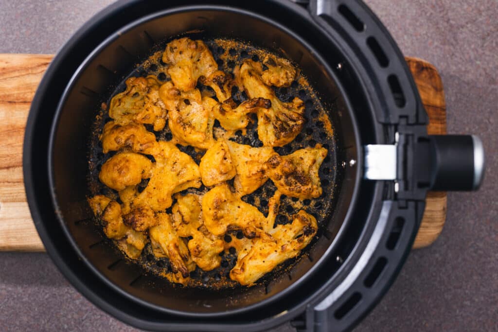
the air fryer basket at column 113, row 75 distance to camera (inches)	15.0
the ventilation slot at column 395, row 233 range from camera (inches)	12.8
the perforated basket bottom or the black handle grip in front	black handle grip
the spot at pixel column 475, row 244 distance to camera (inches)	18.4
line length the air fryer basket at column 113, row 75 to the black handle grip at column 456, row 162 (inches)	10.0
